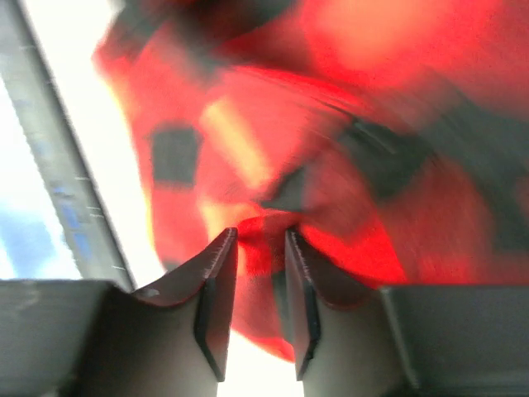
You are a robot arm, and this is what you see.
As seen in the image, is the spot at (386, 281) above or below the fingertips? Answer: below
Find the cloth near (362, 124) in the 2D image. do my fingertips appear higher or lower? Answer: lower
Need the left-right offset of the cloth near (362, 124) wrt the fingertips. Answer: right: 35 millimetres
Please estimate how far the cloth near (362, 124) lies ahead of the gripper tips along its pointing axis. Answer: ~7 millimetres
